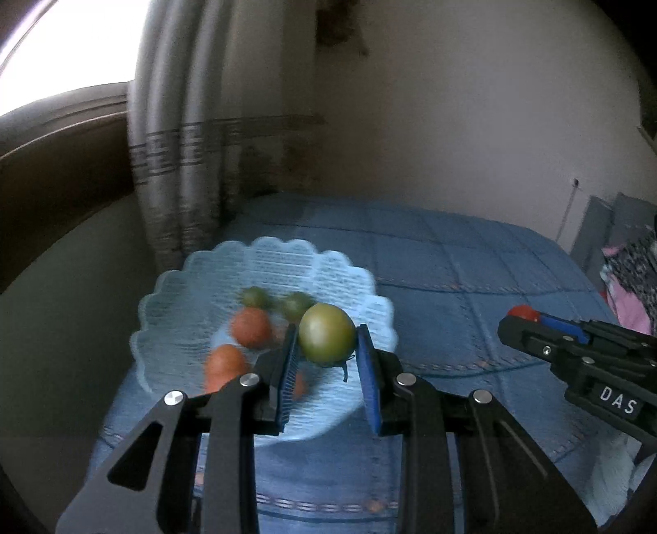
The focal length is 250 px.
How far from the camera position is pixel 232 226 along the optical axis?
0.386 m

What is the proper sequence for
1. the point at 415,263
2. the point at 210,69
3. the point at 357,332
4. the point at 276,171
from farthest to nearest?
the point at 276,171, the point at 415,263, the point at 210,69, the point at 357,332

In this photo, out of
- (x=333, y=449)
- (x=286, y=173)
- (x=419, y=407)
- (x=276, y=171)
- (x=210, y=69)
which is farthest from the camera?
(x=286, y=173)

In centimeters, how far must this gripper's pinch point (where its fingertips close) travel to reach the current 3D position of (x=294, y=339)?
2.8

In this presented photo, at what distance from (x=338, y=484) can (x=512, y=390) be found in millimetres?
199

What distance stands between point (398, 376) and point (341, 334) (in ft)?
0.113

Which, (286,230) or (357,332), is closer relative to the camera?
(357,332)

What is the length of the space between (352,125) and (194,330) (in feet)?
3.609

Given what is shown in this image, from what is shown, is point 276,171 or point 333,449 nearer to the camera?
point 333,449

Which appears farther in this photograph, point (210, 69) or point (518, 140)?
point (518, 140)

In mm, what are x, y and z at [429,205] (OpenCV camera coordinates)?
(526, -325, 1180)

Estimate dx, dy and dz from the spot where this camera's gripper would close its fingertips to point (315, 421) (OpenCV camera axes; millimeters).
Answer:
(-7, 62, 9)

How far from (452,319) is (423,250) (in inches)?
5.92

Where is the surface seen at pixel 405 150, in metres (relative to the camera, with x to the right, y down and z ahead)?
(0.374, -0.559, 1.051)

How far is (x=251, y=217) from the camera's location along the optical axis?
41.7 cm

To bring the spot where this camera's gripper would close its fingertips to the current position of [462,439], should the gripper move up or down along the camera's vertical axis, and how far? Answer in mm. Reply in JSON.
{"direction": "down", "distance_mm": 17}

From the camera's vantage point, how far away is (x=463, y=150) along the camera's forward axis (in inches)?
39.31

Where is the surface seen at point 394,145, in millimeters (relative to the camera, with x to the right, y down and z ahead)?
(321, -575, 1045)

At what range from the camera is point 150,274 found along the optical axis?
306mm

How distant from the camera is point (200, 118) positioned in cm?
21.5

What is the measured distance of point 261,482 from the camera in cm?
12.5

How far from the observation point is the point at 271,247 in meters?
0.278

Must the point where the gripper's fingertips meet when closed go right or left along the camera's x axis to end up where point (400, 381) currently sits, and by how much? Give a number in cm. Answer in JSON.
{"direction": "right", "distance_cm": 2.5}

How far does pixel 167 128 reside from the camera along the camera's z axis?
0.198 metres

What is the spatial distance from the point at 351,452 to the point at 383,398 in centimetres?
12.3

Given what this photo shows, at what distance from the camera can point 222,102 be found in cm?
33.1

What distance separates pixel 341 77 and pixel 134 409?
1253mm
